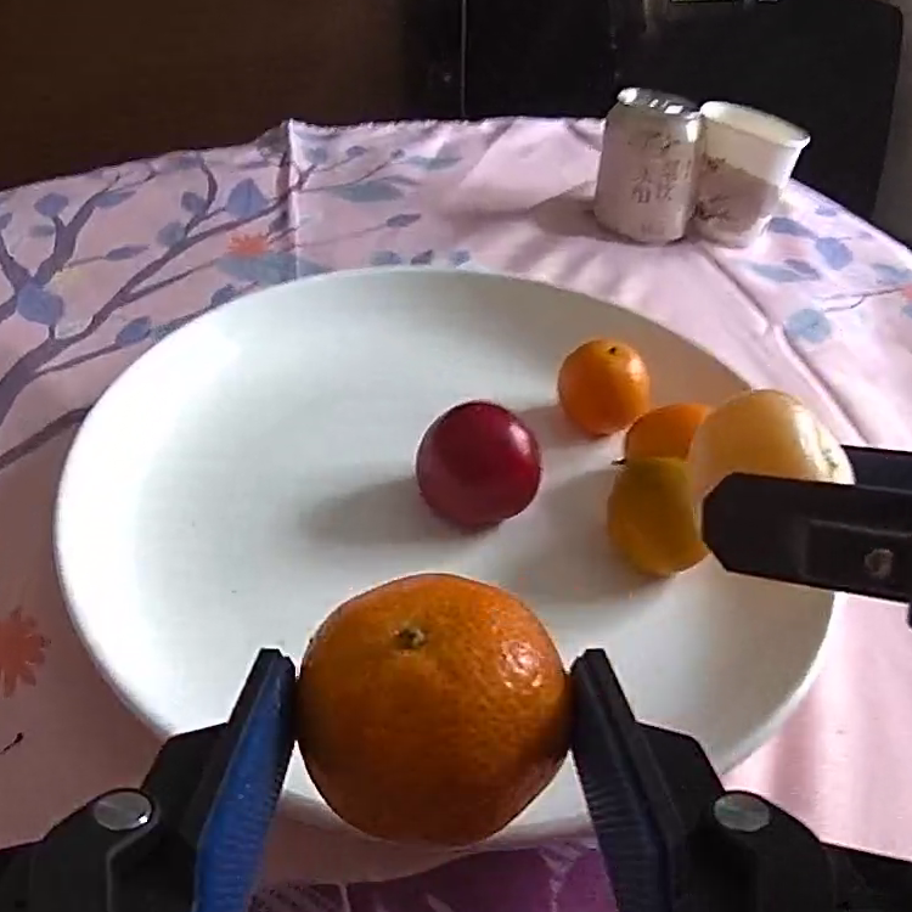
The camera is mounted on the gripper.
(1) What's the grasp width for the small orange fruit at (429, 686), in millimetres? Answer in a sentence.
Solution: The small orange fruit at (429, 686) measures 42mm across.
(2) How far is the small orange fruit at (429, 686) from where the picture was taken, in millimetres? Answer in a sentence.
Solution: The image puts the small orange fruit at (429, 686) at a depth of 107mm.
(3) Would a 90mm slot accommodate the dark red fruit at (477, 467) widthwise? Return a boolean.
Solution: true
(4) What's the distance to the dark red fruit at (477, 467) from the camera position, in millimetres? Answer in a sentence.
Solution: The distance from the camera to the dark red fruit at (477, 467) comes out to 235mm.
(5) Checking: how far is the paper cup at (747, 153) from the dark red fruit at (477, 467), in millimetres? Answer in a sentence.
Solution: The actual distance between the paper cup at (747, 153) and the dark red fruit at (477, 467) is close to 328mm.
(6) How far from the camera would you say the paper cup at (747, 153) is, in millimetres? Answer in a sentence.
Solution: The depth of the paper cup at (747, 153) is 411mm.
